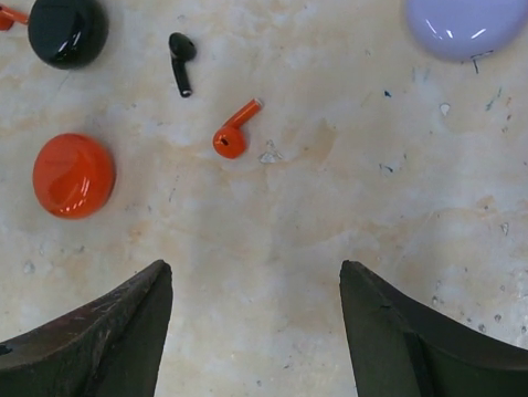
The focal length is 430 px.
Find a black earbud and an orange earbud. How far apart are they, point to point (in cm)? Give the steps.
Black earbud: at (182, 48), depth: about 22.4 cm
Orange earbud: at (229, 139), depth: about 21.1 cm
Gap in the image plane: about 5.6 cm
Depth gap = 22.4 - 21.1 = 1.3 cm
Total distance = sqrt(gap in the image plane^2 + depth gap^2) = sqrt(5.6^2 + 1.3^2) = 5.7 cm
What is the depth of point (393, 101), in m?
0.20
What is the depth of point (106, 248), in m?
0.25
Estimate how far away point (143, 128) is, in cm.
24.3
